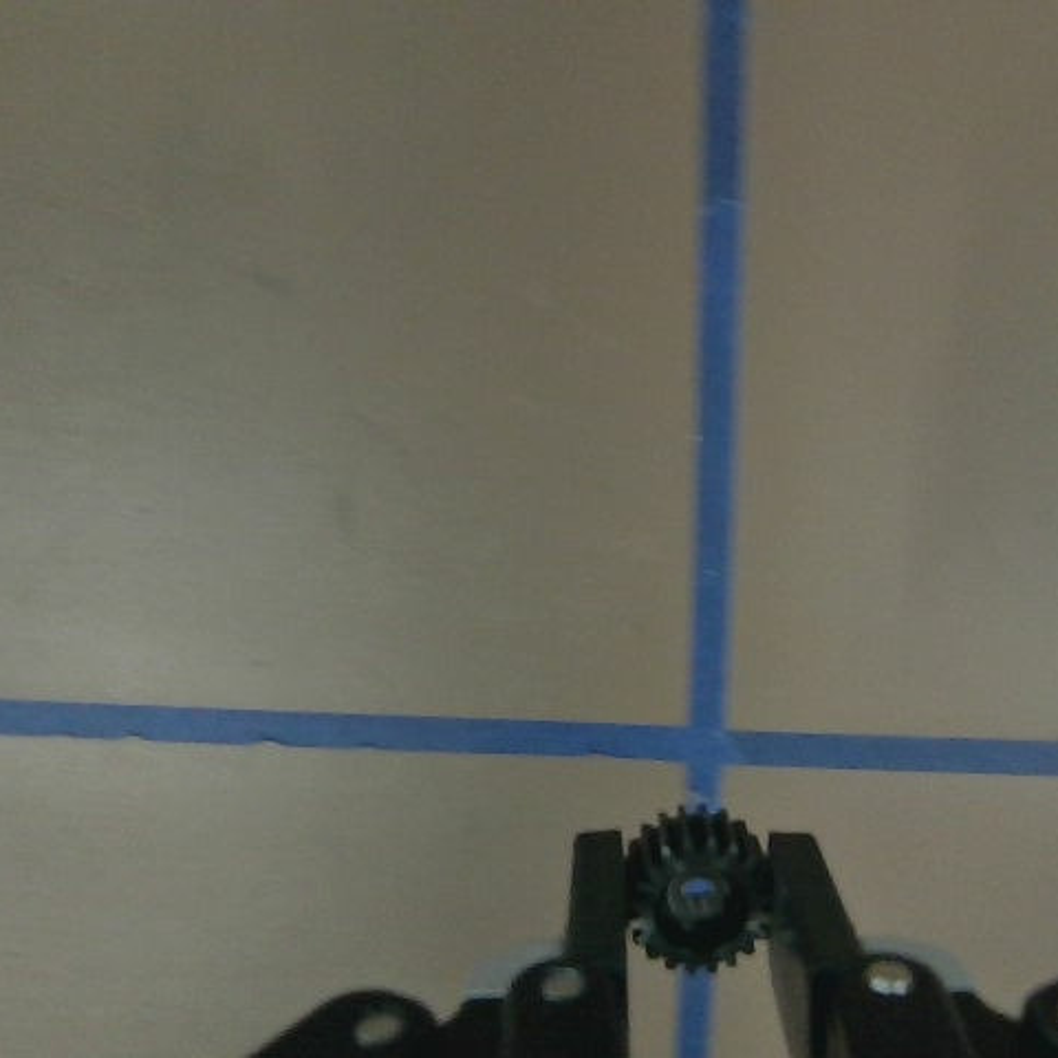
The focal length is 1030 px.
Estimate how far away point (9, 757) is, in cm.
27.4
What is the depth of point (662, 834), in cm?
15.2
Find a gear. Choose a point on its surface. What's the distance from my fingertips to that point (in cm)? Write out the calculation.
Where the fingertips would meet: at (694, 898), depth ≈ 16.0 cm
Gear: at (699, 880), depth ≈ 14.4 cm
Ahead = object depth - fingertip depth = 14.4 - 16.0 = -1.6 cm
Right of the fingertips ≈ -0.1 cm
Down from the fingertips ≈ -0.8 cm
Distance = sqrt(ahead^2 + right^2 + down^2) = sqrt((-1.6)^2 + (-0.1)^2 + (-0.8)^2) = 1.8 cm
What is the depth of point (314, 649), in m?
0.268
